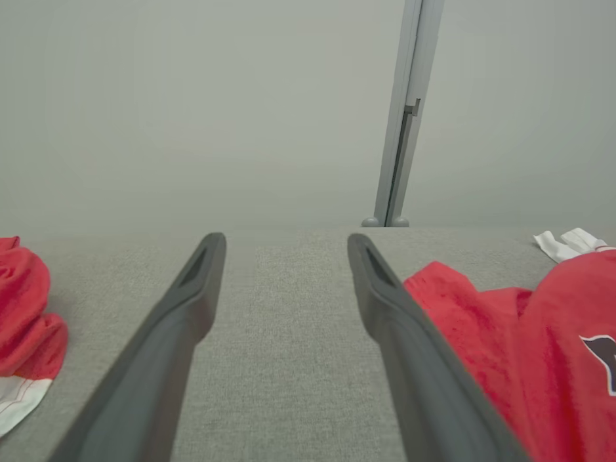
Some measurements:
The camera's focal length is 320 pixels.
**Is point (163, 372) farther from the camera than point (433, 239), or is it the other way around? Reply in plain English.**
Point (433, 239) is more distant.

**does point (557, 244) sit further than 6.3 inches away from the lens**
Yes.

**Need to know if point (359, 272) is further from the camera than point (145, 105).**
No.

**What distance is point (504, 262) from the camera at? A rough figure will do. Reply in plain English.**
I'd say 14 inches.

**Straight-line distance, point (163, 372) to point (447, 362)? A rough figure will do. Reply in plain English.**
Around 2 inches, point to point.

